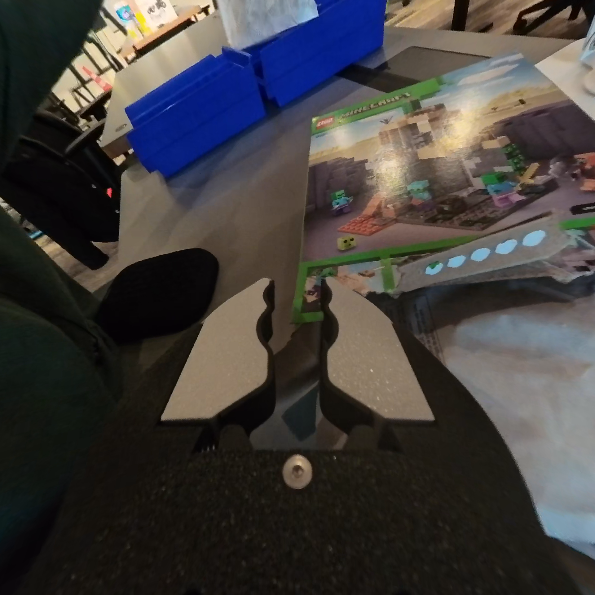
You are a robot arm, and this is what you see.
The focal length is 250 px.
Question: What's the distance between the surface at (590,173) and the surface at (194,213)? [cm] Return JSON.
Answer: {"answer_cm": 46}

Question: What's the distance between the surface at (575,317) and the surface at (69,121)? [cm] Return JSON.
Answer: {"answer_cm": 501}

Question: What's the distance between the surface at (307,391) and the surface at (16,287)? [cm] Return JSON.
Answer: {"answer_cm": 28}

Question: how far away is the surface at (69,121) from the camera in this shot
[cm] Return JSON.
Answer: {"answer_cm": 328}

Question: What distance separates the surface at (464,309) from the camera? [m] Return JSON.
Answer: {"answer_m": 0.15}

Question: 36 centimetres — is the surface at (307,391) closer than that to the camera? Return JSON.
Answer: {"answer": true}

